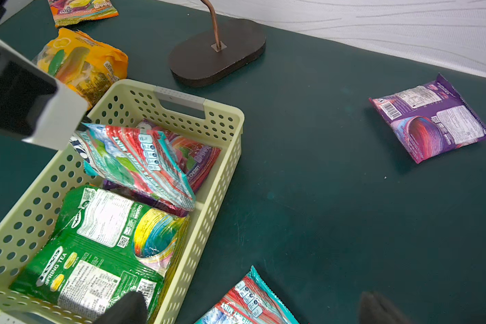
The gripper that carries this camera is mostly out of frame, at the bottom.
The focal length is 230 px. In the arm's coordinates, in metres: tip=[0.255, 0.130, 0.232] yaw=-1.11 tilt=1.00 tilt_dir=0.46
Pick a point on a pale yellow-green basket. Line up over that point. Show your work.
Pale yellow-green basket: pixel (20, 314)
Spot straight below the gripper: (248, 317)
Offset right in the picture ~ -0.219 m
Offset up in the picture ~ -0.001 m
Picture right, in the arm's axes = (cos(yaw), sin(yaw)) = (cos(-1.11), sin(-1.11)) = (0.445, -0.896)
Picture up, in the arm's axes = (-sin(yaw), cos(yaw)) = (0.896, 0.445)
Move = offset right * picture right + offset up * picture up = -0.219 * (0.445, -0.896) + (-0.001) * (0.896, 0.445) = (-0.098, 0.196) m
Goal = tip + move = (0.255, 0.130) + (-0.098, 0.196) = (0.157, 0.326) m
Length of the move = sqrt((-0.098)**2 + 0.196**2) = 0.219 m
Already lined up (within 0.02 m)? 0.219 >= 0.02, so no
